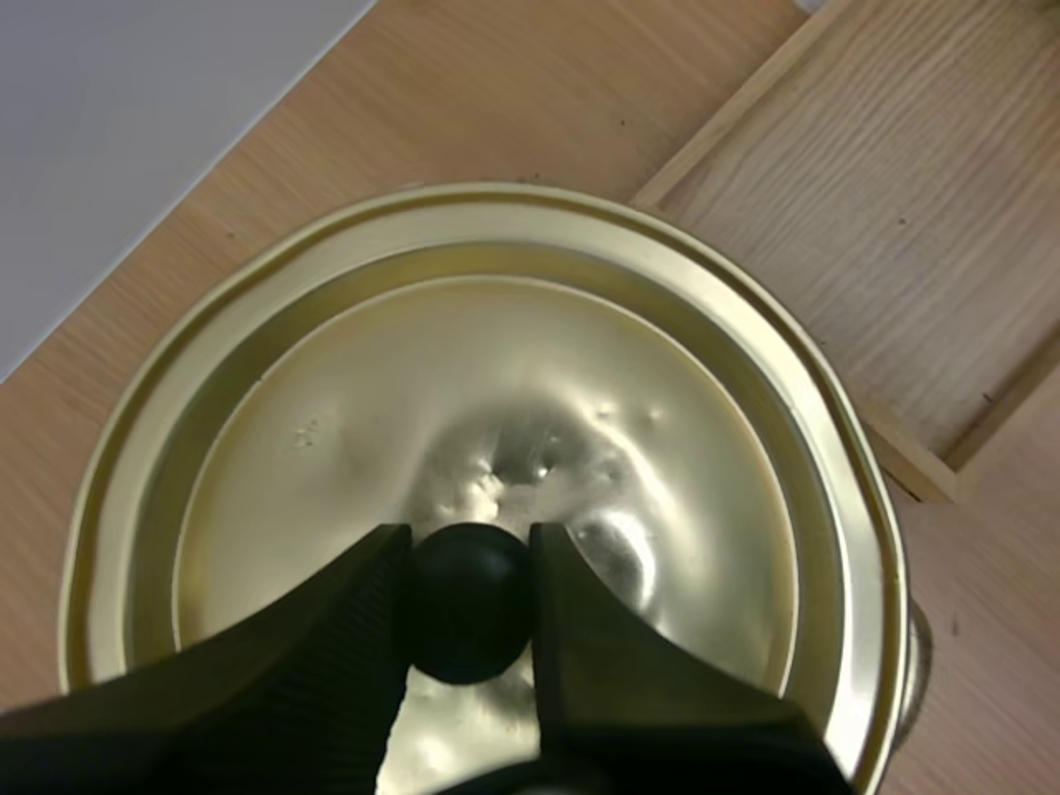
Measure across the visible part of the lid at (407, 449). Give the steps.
Actual size ≈ 17.6 cm
Opposite edges: (114, 412), (889, 512)
Size in pixels = √((889 - 114)² + (512 - 412)²) = 781 px
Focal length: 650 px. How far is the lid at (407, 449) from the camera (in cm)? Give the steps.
Depth = focal length · actual size / size in pixels = 650 · 17.6 / 781 = 14.6 cm
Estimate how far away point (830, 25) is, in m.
0.245
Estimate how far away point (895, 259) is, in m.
0.250
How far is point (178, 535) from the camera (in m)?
0.140
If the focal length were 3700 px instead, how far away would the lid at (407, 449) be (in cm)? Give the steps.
Depth = focal length · actual size / size in pixels = 3700 · 17.6 / 781 = 83.4 cm
